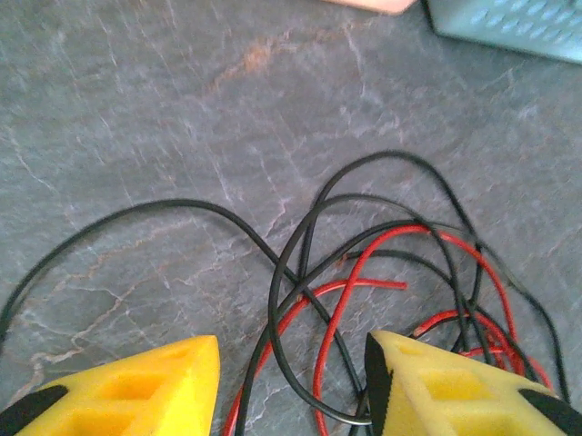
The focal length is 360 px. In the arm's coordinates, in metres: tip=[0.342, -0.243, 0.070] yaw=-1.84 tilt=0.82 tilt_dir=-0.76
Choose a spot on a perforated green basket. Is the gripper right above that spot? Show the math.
Perforated green basket: pixel (544, 27)
Spot straight below the gripper: (231, 338)
Gap right in the picture ≈ 0.193 m
Gap up in the picture ≈ 0.187 m
Picture right, in the arm's axes = (cos(yaw), sin(yaw)) = (cos(-1.84), sin(-1.84)) = (-0.266, -0.964)
Picture up, in the arm's axes = (-sin(yaw), cos(yaw)) = (0.964, -0.266)
Move = gap right · picture right + gap up · picture up = 0.193 · (-0.266, -0.964) + 0.187 · (0.964, -0.266) = (0.129, -0.236) m
Target = tip + move = (0.342, -0.243) + (0.129, -0.236) = (0.471, -0.479) m
Distance to move = √(0.129² + (-0.236)²) = 0.269 m
Lined up (within 0.02 m)? 0.269 ≥ 0.02, so no
